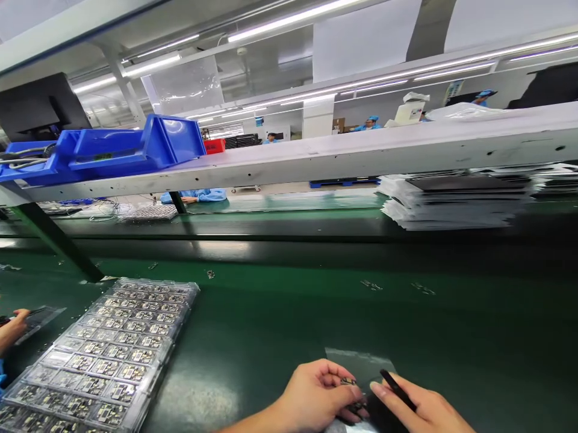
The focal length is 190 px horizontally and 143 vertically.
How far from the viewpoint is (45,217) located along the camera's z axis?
0.376 m

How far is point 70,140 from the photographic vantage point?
1.005 ft

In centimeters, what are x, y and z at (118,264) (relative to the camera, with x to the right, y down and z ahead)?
(-68.1, 26.6, 62.3)

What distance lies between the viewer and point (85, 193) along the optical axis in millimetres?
339

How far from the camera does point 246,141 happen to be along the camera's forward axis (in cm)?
293.5

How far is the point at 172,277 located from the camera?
0.586m

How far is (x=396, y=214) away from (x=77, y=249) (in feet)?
3.944

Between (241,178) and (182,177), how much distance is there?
0.116m

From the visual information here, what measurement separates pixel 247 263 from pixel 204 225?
1.644 feet

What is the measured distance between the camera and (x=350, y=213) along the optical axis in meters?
1.127

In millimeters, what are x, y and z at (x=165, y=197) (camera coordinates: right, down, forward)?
(-971, -209, 1341)

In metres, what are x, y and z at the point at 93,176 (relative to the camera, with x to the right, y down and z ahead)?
(-0.488, -0.139, 0.370)

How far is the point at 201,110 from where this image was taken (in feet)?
2.641

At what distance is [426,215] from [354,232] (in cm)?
24.9

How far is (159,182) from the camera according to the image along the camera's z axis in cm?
33.3

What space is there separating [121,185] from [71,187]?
155mm

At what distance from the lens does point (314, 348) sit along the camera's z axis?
0.714 meters

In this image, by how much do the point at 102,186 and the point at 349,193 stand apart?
1.447 metres
